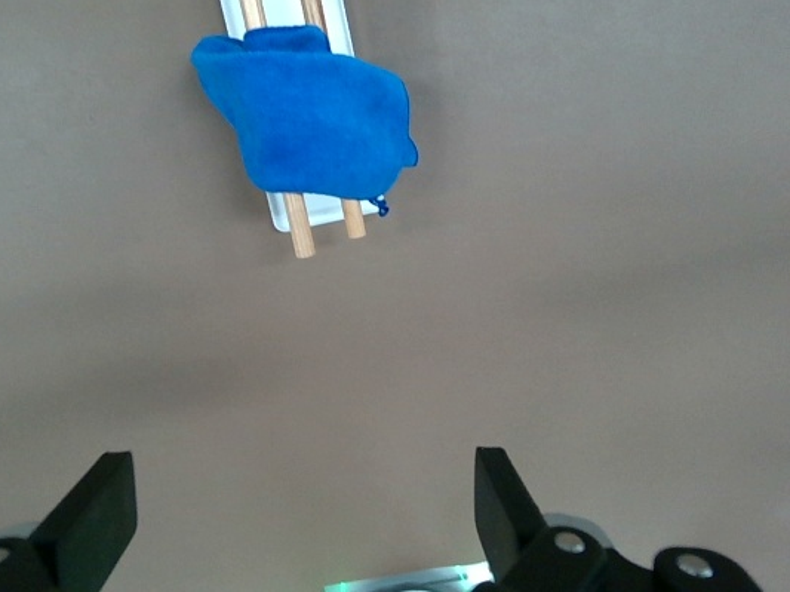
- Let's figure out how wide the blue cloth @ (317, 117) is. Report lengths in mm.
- ~137 mm
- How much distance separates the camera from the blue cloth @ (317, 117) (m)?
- ~0.397 m
